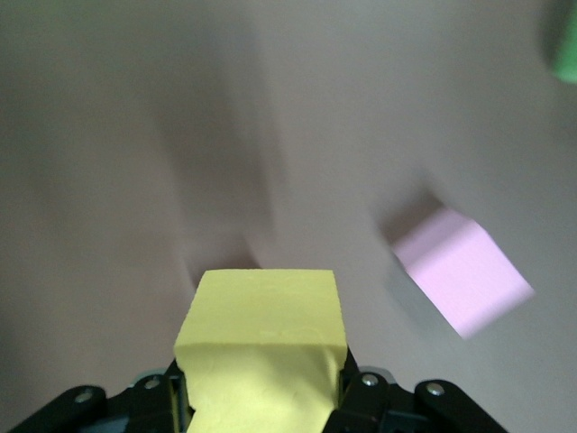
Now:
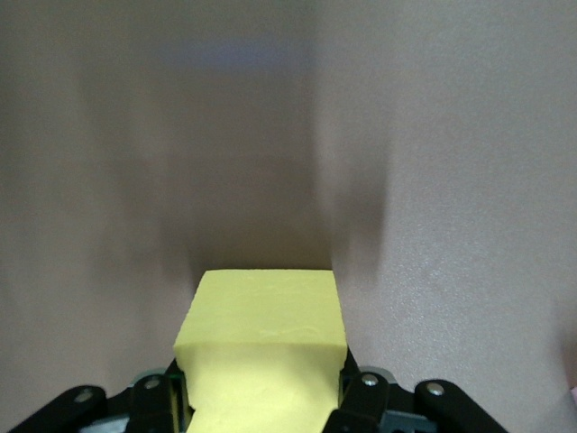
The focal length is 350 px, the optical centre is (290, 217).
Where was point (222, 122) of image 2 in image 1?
[175, 156]
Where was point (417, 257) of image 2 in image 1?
[293, 201]
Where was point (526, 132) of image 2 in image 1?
[324, 124]
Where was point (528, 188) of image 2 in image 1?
[335, 151]
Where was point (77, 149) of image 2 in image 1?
[102, 189]
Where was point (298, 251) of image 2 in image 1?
[232, 214]
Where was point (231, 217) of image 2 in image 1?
[192, 205]
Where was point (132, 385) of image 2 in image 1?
on the gripper
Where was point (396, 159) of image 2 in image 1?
[267, 153]
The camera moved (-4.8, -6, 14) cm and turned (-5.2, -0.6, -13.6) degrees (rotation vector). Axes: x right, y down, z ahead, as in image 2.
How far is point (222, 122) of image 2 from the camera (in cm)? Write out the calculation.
Match in image 1: (175, 156)
Lens distortion: small
Corrected for the turn = (175, 156) rotated by (5.2, 0.6, 13.6) degrees = (198, 98)
Disparity in x = 198 - 222 = -24 px
Pixels from centre = 198 - 290 = -92 px
Depth = (focal length * move right - pixels from centre * move ahead) / disparity = (350 * (-4.8) - (-92) * 14) / (-24) = (-1680 - (-1288)) / (-24) = -392 / (-24) = 16.3 cm
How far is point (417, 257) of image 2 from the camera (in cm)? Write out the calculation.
Match in image 1: (293, 201)
Lens distortion: small
Corrected for the turn = (293, 201) rotated by (5.2, 0.6, 13.6) degrees = (304, 171)
Disparity in x = 304 - 417 = -113 px
Pixels from centre = 304 - 290 = 14 px
Depth = (focal length * move right - pixels from centre * move ahead) / disparity = (350 * (-4.8) - 14 * 14) / (-113) = (-1680 - 196) / (-113) = -1876 / (-113) = 16.6 cm
